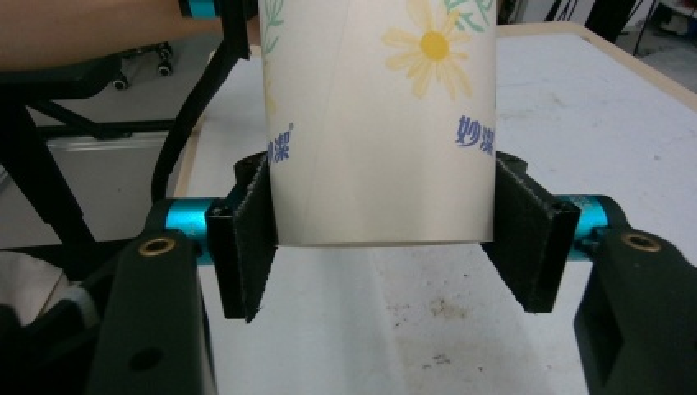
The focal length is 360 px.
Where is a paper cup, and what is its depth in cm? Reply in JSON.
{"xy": [380, 66], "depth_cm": 7.4}
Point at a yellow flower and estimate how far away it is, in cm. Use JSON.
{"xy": [429, 56], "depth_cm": 7.4}
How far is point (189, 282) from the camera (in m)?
0.06
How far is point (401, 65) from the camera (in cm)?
7.4
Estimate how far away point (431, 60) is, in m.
0.07
